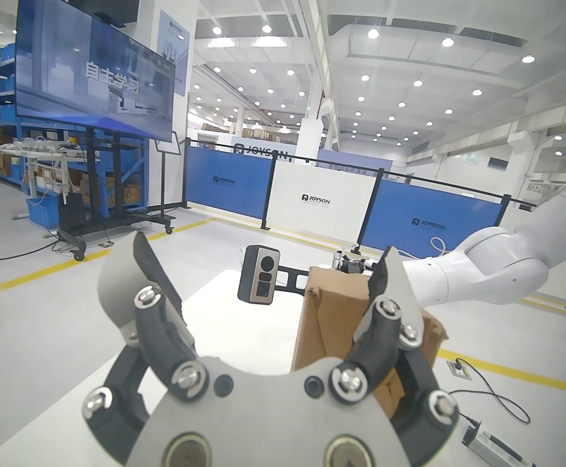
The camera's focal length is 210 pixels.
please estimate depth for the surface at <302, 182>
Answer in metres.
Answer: approximately 2.905 metres
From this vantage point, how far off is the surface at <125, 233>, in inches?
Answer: approximately 88.9 inches
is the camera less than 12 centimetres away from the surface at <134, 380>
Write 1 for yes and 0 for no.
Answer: 1
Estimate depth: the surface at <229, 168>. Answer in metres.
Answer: approximately 3.231 metres
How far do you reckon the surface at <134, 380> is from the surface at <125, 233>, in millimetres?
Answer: approximately 2670 millimetres
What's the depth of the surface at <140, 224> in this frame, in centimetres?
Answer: approximately 257.4 centimetres
